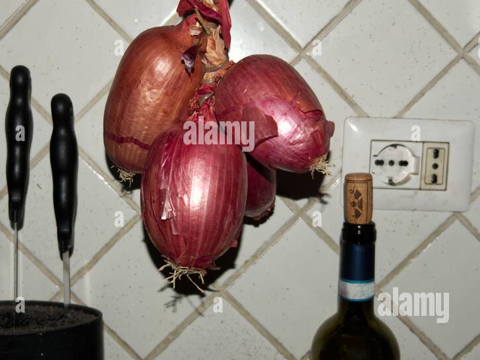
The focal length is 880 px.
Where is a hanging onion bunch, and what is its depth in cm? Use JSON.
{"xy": [206, 100], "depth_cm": 70.8}
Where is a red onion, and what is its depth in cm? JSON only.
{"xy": [193, 197], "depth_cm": 66.2}
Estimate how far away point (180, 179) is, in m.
0.665
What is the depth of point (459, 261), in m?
0.849
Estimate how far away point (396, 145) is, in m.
0.834
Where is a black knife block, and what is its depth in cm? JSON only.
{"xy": [9, 355], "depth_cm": 72.4}
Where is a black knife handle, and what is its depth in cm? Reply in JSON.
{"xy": [63, 169], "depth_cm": 79.9}
